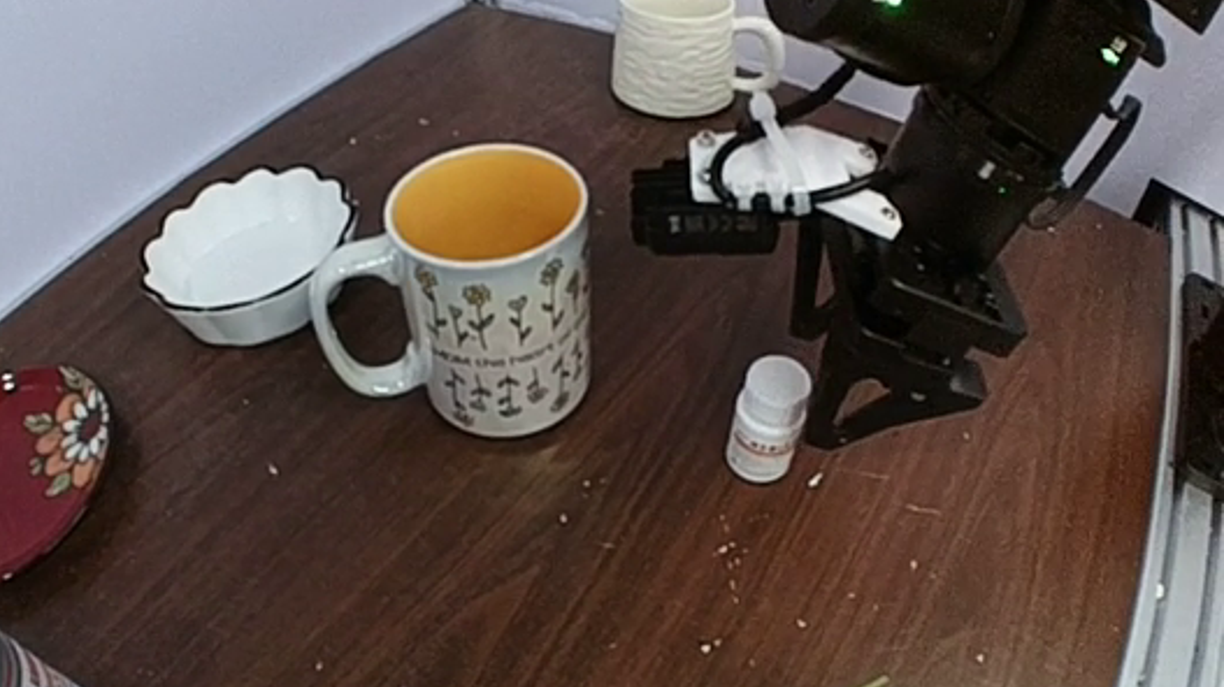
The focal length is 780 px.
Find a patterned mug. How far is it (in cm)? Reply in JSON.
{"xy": [477, 205], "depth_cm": 36.9}
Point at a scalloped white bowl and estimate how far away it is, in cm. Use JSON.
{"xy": [231, 258], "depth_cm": 49.6}
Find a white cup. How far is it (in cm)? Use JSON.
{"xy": [674, 68], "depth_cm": 54.6}
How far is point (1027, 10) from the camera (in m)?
0.172
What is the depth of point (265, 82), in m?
0.656
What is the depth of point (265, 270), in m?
0.488
